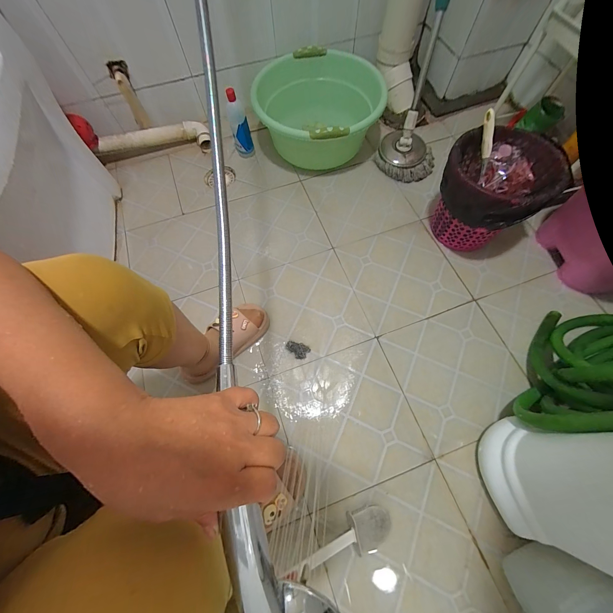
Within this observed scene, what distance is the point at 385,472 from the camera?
574 mm

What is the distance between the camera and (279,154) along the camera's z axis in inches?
34.42

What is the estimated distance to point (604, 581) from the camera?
14.97 inches

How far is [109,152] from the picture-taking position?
2.876 ft

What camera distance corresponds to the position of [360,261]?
77.9 centimetres

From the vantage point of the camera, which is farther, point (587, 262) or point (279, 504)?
point (587, 262)

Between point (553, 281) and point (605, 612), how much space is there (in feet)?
2.222

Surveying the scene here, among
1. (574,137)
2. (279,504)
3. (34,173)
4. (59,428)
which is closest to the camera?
(59,428)

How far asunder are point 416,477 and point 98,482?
1.999 feet

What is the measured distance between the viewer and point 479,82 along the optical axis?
3.339 feet

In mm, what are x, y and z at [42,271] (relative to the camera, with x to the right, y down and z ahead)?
(-244, -32, 245)

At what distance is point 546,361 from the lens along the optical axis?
646 millimetres

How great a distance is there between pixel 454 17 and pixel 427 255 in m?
0.757

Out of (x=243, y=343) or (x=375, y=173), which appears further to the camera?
(x=375, y=173)

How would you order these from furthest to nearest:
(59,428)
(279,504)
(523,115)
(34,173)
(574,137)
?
(523,115)
(574,137)
(34,173)
(279,504)
(59,428)

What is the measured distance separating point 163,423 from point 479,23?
136.3cm

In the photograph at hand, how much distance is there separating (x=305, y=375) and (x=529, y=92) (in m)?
1.284

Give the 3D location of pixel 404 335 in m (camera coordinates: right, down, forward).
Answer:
(0.256, 0.077, 0.690)

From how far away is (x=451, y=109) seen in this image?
1.021m

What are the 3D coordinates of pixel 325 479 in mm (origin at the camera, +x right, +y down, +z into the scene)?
(42, 378, 577)

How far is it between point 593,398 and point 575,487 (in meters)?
0.189

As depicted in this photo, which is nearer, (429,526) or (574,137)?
(429,526)

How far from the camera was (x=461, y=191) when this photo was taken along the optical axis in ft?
2.075
